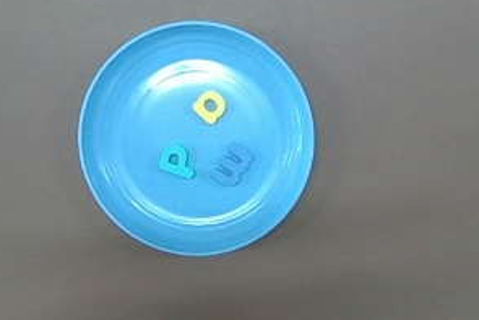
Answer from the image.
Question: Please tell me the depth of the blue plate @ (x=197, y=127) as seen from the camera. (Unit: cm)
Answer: 54.4 cm

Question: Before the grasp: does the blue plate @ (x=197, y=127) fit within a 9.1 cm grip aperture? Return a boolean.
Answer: false

